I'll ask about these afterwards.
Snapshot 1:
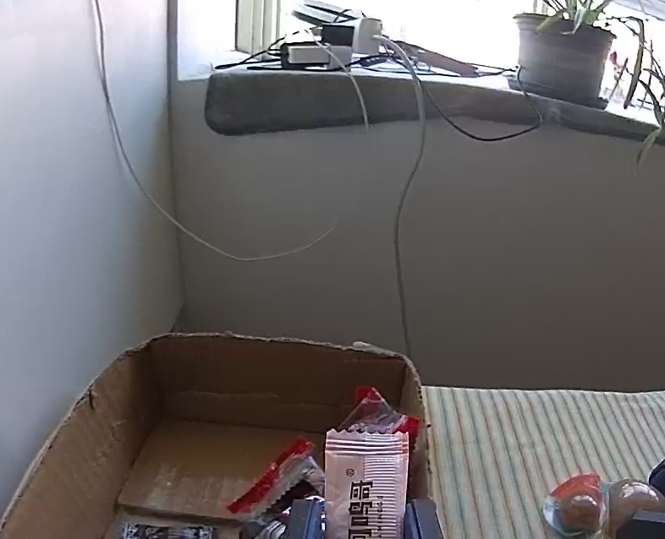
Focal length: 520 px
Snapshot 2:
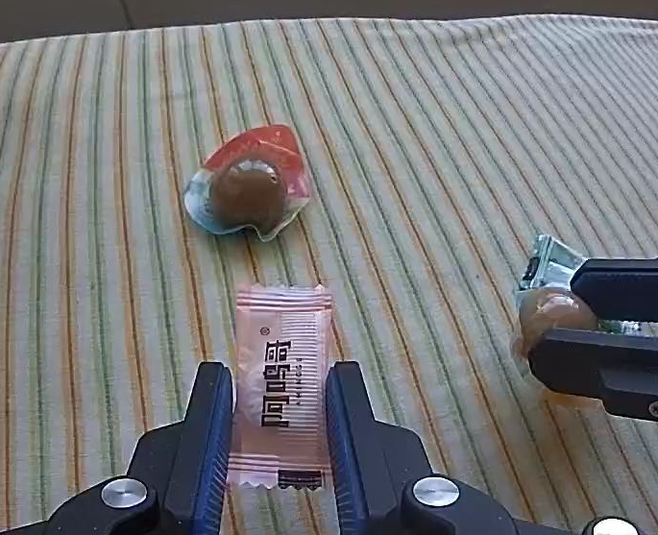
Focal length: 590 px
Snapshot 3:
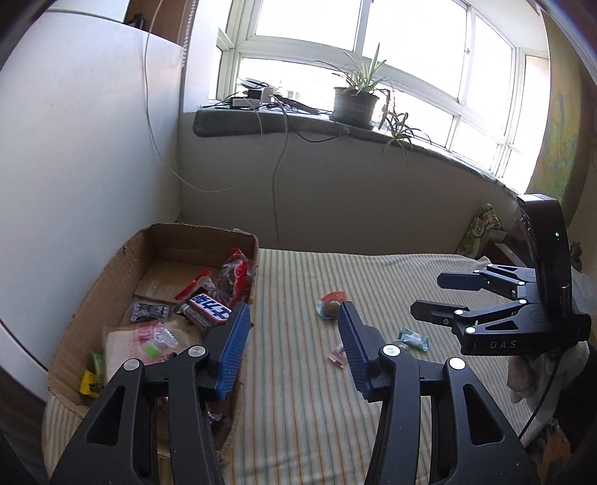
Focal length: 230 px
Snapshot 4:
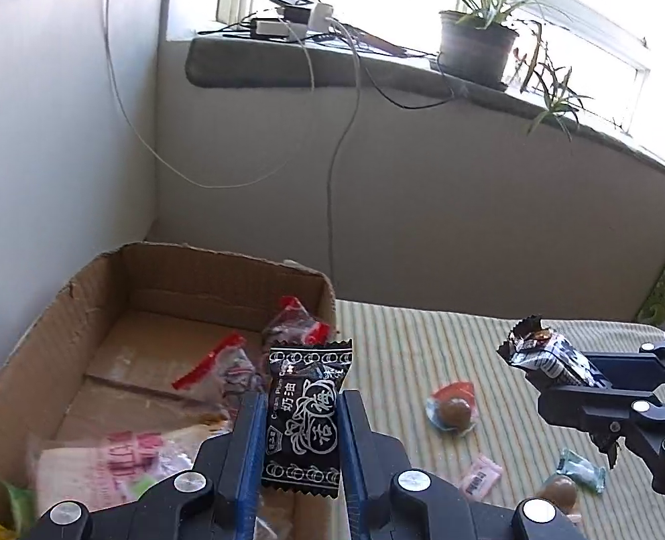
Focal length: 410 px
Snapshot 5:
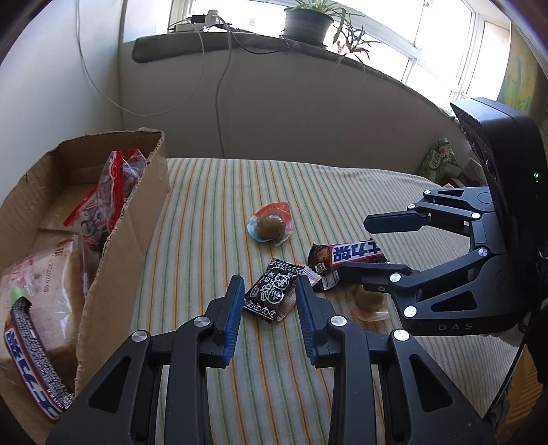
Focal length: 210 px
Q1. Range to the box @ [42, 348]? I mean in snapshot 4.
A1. 19.5 cm

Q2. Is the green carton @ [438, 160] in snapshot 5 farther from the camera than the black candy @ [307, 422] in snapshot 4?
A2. Yes

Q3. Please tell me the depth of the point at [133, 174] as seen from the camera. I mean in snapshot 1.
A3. 50.1 cm

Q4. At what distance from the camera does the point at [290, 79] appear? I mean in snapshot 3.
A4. 107.3 cm

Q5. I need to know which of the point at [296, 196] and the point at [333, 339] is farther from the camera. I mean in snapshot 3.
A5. The point at [296, 196]

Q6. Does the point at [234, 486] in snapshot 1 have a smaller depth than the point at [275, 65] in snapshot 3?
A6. Yes

